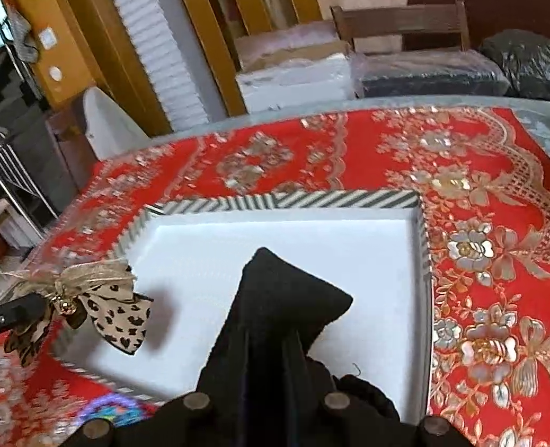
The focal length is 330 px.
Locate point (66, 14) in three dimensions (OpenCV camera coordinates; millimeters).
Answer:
(-762, -821, 846)

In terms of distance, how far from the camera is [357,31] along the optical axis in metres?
0.771

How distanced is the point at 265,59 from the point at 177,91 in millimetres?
500

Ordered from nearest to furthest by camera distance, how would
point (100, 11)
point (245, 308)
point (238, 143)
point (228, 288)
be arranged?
point (245, 308) < point (228, 288) < point (238, 143) < point (100, 11)

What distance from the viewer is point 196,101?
3.851ft

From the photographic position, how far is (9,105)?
8.705 ft

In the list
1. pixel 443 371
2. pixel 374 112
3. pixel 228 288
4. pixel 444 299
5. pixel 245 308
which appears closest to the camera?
pixel 245 308

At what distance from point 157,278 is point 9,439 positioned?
0.274 metres

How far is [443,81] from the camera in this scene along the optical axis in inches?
21.27

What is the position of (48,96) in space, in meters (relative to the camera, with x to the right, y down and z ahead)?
(-1.006, -0.605, 1.126)

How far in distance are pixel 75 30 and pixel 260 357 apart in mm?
1337

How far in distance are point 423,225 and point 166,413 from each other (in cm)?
24.7

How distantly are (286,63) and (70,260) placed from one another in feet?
2.159

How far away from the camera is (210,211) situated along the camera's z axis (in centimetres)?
37.3

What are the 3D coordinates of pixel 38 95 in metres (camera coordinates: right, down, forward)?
(-2.673, -1.564, 2.793)

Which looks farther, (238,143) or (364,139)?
(238,143)

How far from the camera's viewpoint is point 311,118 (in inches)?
21.61

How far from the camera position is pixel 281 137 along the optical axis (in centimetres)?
52.8

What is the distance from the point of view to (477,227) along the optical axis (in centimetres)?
27.5

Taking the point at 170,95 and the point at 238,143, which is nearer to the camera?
the point at 238,143

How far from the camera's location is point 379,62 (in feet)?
2.152

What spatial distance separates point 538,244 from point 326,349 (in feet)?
0.755

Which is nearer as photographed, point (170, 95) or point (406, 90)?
point (406, 90)
